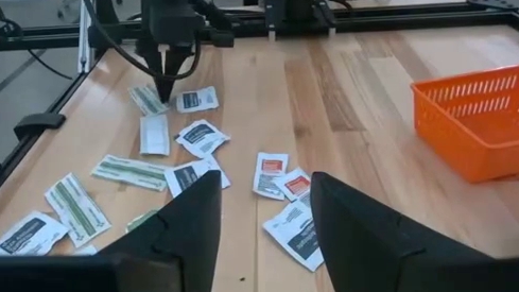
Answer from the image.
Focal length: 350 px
The green strip at (59, 187) lies to the gripper's left.
The white packet at (32, 237) lies to the gripper's left.
In the wrist view, the vertical jog that puts the tool tip in line with the green strip at (59, 187) is five inches down.
Projected onto the approach axis, the distance from the fingertips to the green strip at (59, 187) comes to eight inches.
